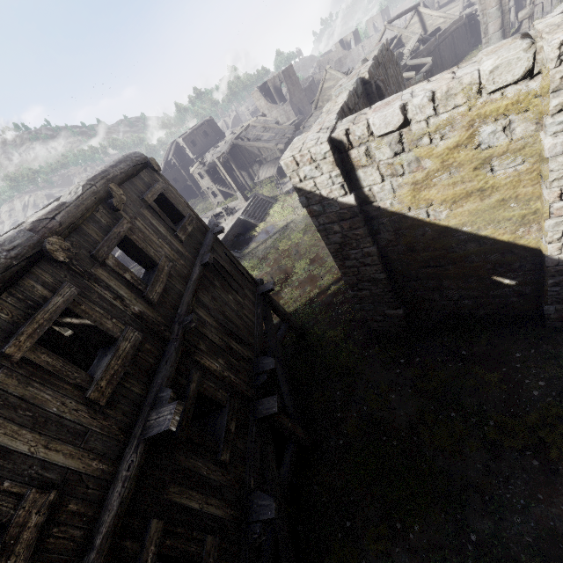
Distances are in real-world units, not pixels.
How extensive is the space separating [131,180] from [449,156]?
7025 millimetres

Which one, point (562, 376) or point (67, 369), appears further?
point (562, 376)

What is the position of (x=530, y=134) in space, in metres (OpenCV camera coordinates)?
(4.32, -2.55, 4.88)

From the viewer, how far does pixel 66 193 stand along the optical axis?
7223 mm

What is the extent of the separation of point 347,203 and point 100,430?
6.42 meters

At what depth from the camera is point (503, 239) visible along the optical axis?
636 cm

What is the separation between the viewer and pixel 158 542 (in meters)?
3.76

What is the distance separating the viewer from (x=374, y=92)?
9.22 meters

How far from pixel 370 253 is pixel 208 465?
6158mm

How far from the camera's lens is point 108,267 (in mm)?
5152

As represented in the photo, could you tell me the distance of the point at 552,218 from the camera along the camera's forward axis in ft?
17.8

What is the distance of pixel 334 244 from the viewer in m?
7.99

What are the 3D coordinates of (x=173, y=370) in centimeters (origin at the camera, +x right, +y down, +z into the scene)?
(-199, 165, 521)

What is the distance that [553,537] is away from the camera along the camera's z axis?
16.1 ft

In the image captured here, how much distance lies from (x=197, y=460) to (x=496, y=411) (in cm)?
702

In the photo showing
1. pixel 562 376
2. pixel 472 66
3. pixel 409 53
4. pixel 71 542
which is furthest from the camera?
pixel 409 53

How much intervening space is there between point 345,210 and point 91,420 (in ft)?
21.0

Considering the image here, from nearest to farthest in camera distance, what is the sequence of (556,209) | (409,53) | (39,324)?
1. (39,324)
2. (556,209)
3. (409,53)

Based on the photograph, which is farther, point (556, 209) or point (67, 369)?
point (556, 209)

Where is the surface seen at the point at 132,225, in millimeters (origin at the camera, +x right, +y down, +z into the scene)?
(-3182, -1192, 6008)

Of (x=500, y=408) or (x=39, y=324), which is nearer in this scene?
(x=39, y=324)

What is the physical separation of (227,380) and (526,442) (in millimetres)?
6656

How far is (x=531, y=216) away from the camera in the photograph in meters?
5.80
